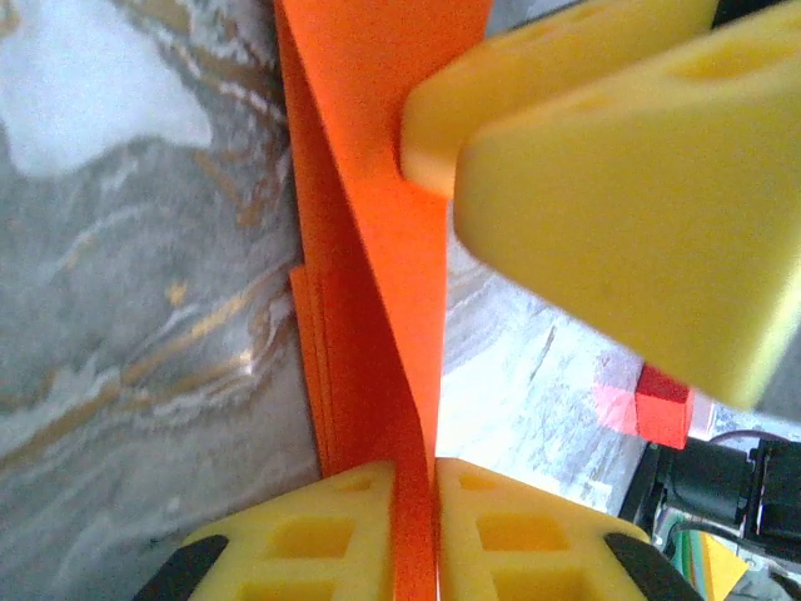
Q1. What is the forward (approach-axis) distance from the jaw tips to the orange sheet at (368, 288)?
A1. 0.008 metres.

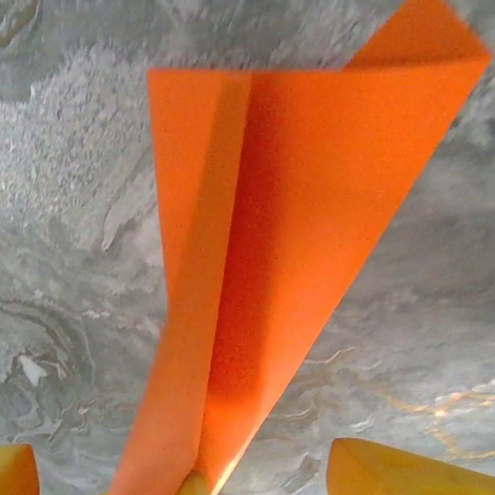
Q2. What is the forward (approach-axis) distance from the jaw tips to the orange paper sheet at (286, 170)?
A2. 0.038 metres.

